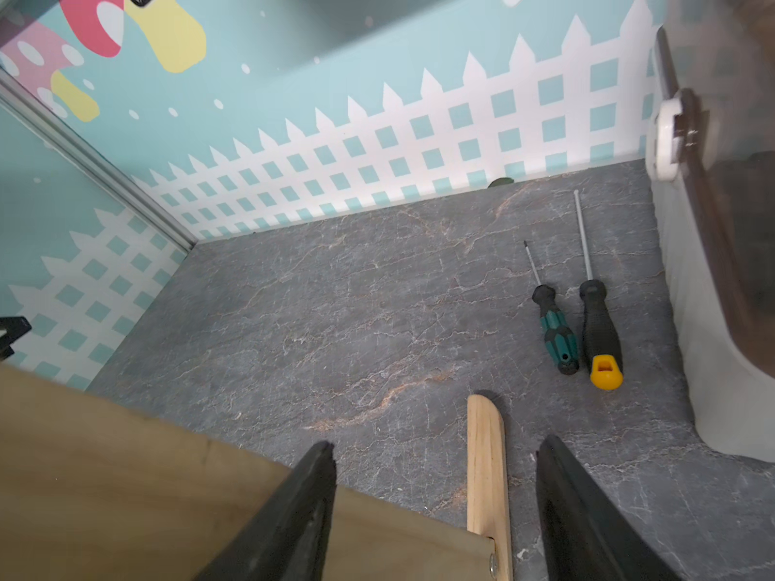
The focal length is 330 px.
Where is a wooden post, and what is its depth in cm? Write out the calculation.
Position in the image: (488, 489)
Edges: (467, 489), (507, 486)
Apparent span = √((507 − 467)² + (489 − 486)²) = 40 px
Actual span ≈ 3.1 cm
Distance = focal length × actual span / apparent span = 330 × 3.1 / 40 = 25.6 cm
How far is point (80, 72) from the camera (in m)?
0.522
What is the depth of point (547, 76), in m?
0.414
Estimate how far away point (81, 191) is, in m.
0.636
